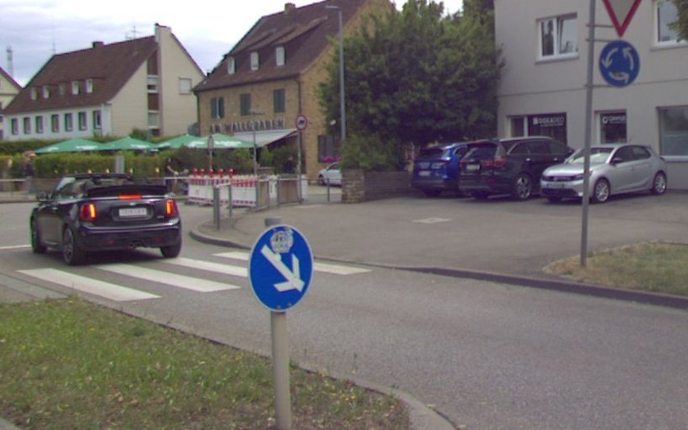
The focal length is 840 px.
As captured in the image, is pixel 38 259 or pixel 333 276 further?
pixel 38 259

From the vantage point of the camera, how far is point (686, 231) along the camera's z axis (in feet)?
43.4

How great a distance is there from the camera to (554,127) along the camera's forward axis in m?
28.5

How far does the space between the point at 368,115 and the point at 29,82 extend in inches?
2580

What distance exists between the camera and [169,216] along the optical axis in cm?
1406

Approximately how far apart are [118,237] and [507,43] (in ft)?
59.6

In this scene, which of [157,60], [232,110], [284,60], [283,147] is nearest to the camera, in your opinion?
[283,147]

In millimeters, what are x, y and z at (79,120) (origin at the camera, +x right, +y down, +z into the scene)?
(-21060, -7579, 71790)

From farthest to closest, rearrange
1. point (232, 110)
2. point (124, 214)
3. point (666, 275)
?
point (232, 110) > point (124, 214) > point (666, 275)

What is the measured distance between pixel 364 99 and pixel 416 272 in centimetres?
1676

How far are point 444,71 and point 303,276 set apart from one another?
55.1 ft

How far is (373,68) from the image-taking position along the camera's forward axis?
26.9 m

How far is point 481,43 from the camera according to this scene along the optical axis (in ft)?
91.4

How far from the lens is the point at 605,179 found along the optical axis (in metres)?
20.4

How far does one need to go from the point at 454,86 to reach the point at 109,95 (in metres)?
46.4

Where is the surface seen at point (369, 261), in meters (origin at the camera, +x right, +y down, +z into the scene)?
(0.40, 0.66, 12.42)

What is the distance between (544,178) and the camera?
2072 centimetres

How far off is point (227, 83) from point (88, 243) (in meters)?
45.6

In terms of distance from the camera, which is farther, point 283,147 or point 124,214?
point 283,147

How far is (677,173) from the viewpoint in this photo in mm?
22934

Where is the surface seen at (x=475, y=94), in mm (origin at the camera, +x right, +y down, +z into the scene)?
(4412, -3910, 27680)

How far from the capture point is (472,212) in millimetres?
19158

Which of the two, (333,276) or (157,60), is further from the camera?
(157,60)
